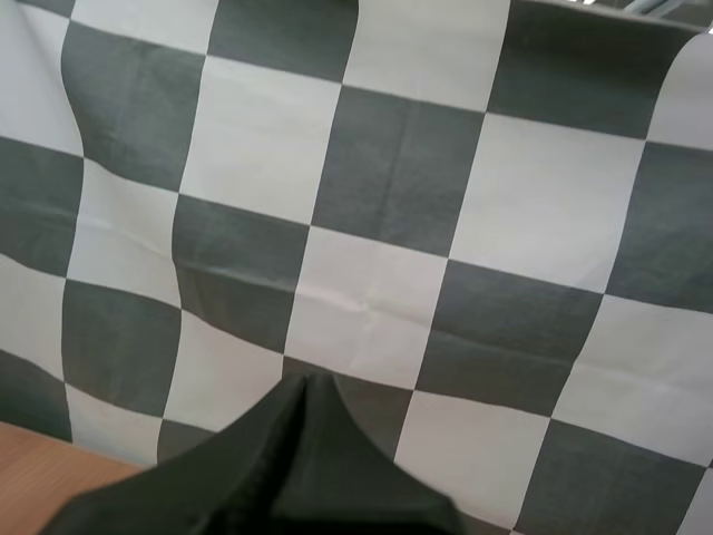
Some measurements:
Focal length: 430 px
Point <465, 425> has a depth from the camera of 50 centimeters.
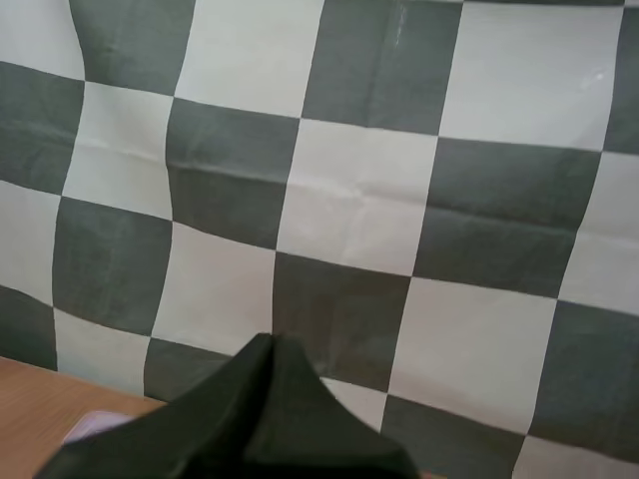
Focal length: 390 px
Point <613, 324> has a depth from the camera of 40 centimeters.
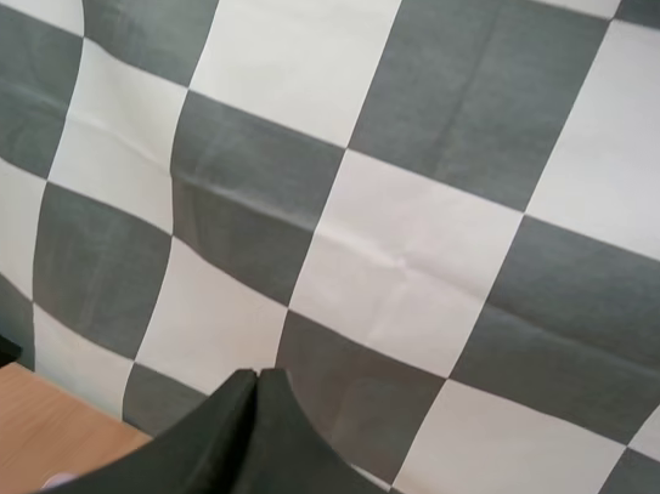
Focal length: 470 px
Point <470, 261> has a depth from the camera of 39 centimeters.
